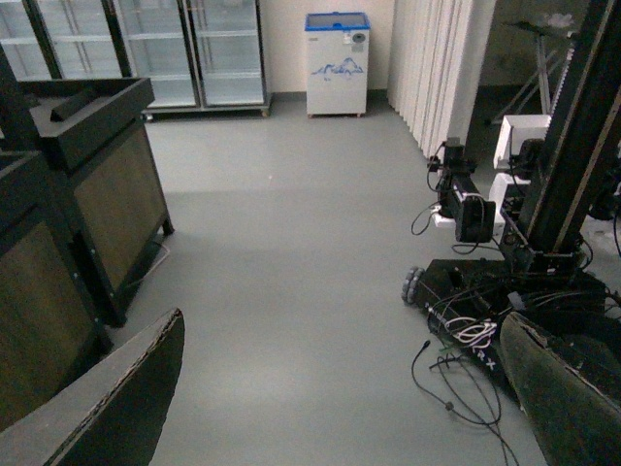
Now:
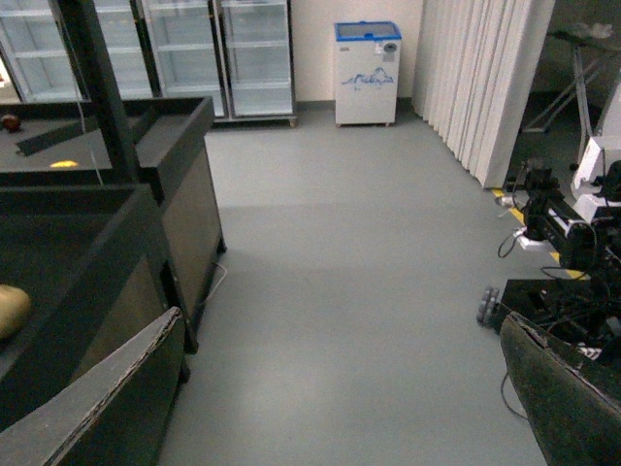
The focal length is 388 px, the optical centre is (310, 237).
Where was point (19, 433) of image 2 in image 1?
on the gripper
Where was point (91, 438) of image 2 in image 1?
on the gripper
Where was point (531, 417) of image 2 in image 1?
on the gripper
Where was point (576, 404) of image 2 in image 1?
on the gripper
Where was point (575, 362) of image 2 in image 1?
on the gripper
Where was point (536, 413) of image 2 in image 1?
on the gripper
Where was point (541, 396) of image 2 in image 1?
on the gripper
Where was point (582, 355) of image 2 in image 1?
on the gripper
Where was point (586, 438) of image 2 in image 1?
on the gripper
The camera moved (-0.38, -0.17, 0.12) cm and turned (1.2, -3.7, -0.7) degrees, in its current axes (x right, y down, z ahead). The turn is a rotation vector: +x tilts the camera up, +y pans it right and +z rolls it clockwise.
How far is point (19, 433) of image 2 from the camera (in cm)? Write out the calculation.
In image 1: it moves with the camera, so can't triangulate
Depth by eye ≈ 6.1 cm
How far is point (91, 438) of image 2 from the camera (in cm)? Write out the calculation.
In image 1: it moves with the camera, so can't triangulate
Depth by eye ≈ 6.5 cm
